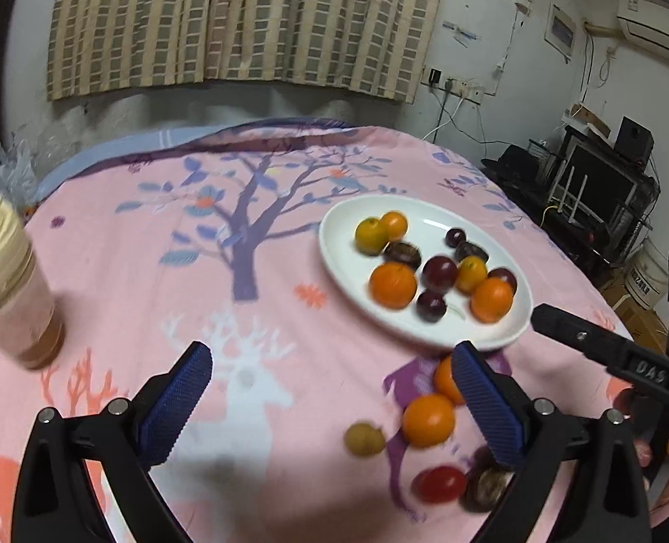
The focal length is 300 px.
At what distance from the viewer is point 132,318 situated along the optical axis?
20.6cm

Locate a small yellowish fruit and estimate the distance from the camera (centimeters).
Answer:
(365, 438), 16.3 centimeters

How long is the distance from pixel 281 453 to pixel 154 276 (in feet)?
0.644

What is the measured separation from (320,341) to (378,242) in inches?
5.46

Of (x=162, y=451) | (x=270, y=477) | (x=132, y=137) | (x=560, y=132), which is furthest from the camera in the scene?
(x=560, y=132)

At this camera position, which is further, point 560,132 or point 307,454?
point 560,132

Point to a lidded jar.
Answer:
[4,279]

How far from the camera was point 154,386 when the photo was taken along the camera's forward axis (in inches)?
2.95

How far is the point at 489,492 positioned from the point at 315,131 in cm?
61.3

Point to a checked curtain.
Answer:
(239,15)

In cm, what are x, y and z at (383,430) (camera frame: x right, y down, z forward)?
(3.6, 11.4, 18.8)

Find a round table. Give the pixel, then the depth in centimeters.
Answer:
(110,255), 24.8 centimeters

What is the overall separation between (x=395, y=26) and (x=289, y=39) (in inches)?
14.82

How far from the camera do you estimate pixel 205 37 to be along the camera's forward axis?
0.609 meters

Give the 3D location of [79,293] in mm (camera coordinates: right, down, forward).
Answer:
(-243, 23, 204)

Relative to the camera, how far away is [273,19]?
2.149 ft

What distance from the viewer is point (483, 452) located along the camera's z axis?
0.178 m

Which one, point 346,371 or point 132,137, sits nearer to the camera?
point 346,371

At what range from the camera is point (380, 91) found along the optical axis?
0.907 meters

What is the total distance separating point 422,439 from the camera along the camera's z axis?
16.6 centimetres

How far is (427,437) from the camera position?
16.5cm
